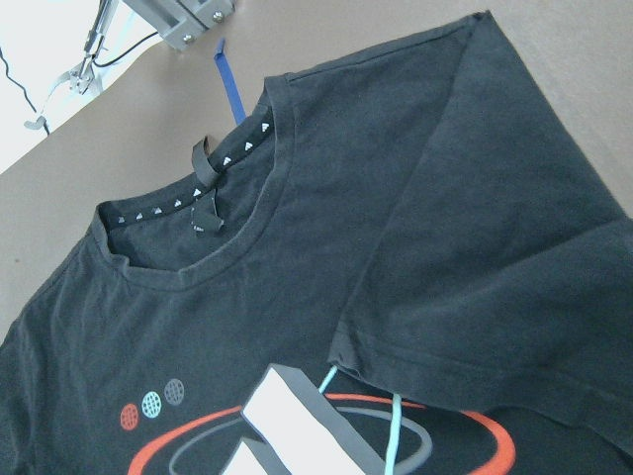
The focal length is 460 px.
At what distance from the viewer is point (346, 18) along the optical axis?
0.339 metres

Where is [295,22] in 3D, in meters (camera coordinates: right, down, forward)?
(-0.018, -0.168, 0.360)

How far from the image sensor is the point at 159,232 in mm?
365

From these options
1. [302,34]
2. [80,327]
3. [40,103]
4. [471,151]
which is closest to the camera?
[471,151]

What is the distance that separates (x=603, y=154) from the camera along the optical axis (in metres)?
0.242

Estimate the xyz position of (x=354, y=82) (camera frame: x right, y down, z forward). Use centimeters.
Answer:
(2.5, -10.5, 31.5)

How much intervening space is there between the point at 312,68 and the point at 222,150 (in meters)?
0.090

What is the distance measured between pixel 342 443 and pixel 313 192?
6.20 inches

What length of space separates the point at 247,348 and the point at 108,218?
184 mm

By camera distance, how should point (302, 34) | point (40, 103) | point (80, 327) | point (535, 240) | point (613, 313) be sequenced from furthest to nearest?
point (40, 103), point (80, 327), point (302, 34), point (535, 240), point (613, 313)

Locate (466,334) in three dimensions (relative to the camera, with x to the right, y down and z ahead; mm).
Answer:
(73, 49, 225)

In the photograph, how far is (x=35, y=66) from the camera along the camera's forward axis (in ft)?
2.359

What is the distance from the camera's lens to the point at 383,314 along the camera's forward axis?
26.6 cm

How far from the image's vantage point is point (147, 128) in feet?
1.328

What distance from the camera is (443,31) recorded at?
29.5 centimetres

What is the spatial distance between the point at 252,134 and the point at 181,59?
12.4cm

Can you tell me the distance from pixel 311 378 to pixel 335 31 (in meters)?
0.248

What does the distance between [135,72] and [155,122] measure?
6.5cm

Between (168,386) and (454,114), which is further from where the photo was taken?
(168,386)

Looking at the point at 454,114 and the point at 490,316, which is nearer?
the point at 490,316

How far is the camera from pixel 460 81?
280 millimetres

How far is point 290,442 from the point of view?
10.92 inches

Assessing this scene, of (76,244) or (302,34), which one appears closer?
(302,34)
